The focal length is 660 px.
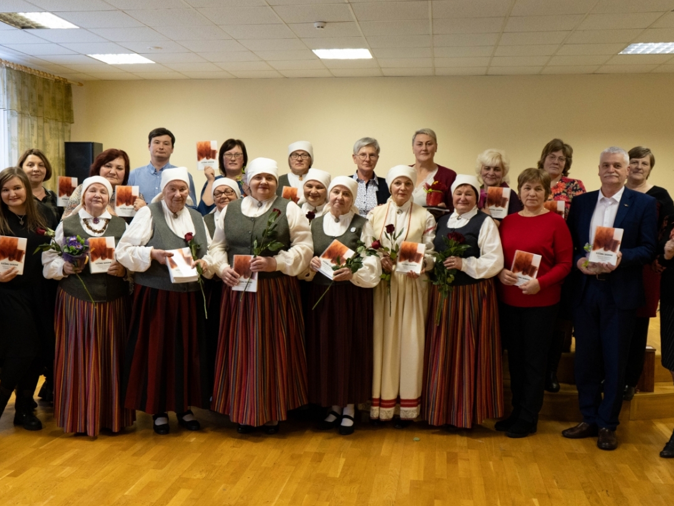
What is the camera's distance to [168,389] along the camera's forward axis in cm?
384

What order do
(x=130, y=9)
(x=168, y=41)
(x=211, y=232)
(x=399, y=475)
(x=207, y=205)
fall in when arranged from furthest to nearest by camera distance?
(x=168, y=41)
(x=130, y=9)
(x=207, y=205)
(x=211, y=232)
(x=399, y=475)

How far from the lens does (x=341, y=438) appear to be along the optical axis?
3915 mm

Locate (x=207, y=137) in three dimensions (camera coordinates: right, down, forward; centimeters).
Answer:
(-189, -168, 955)

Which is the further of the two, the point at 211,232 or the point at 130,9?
the point at 130,9

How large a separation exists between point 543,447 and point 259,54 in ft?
18.1

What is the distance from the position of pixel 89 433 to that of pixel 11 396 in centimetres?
127

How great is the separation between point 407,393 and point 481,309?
670 millimetres

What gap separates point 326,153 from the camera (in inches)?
367

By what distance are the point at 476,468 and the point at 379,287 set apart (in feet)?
3.75

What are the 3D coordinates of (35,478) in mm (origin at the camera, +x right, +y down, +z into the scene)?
(-1503, 1121, 3215)

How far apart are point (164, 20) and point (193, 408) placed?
12.4 ft

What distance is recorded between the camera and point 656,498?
320 cm

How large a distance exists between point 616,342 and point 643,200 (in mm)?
805

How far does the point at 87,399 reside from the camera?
372 centimetres

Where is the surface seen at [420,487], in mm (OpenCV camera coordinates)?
(408, 1145, 3241)

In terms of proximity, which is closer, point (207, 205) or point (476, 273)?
point (476, 273)

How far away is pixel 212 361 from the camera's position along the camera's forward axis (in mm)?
4002

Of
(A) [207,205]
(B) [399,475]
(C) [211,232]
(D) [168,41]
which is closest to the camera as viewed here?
(B) [399,475]

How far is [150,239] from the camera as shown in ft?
12.2

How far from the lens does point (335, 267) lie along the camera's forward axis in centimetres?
369

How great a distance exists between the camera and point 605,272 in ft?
12.2
